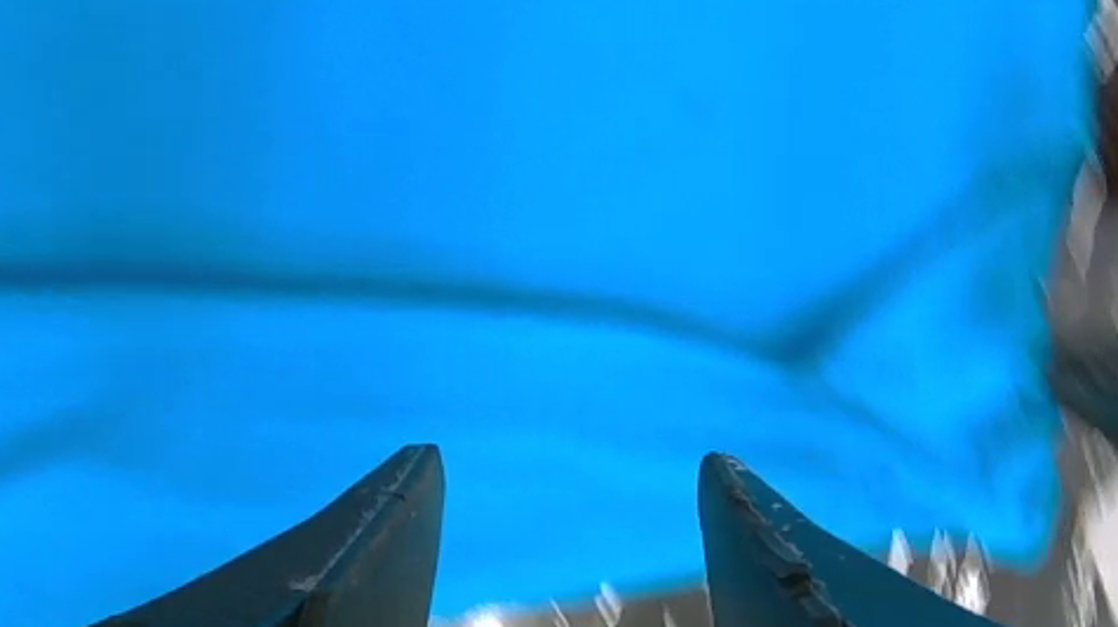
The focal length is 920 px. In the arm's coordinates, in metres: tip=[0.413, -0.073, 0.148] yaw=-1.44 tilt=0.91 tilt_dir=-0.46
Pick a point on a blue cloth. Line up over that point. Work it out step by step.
Blue cloth: at (595, 132)
Where the gripper would land: (298, 359)
Error right in the image ≈ 0.101 m
Error up in the image ≈ 0.067 m
Image right, in the arm's axes = (cos(yaw), sin(yaw)) = (cos(-1.44), sin(-1.44)) = (0.130, -0.991)
Image up, in the arm's axes = (-sin(yaw), cos(yaw)) = (0.991, 0.130)
Move = error right * image right + error up * image up = 0.101 * (0.130, -0.991) + 0.067 * (0.991, 0.130) = (0.080, -0.091) m
Goal = tip + move = (0.413, -0.073) + (0.080, -0.091) = (0.493, -0.164) m
Length of the move = sqrt(0.080^2 + (-0.091)^2) = 0.121 m
Already lined up (within 0.02 m)? 0.121 >= 0.02, so no
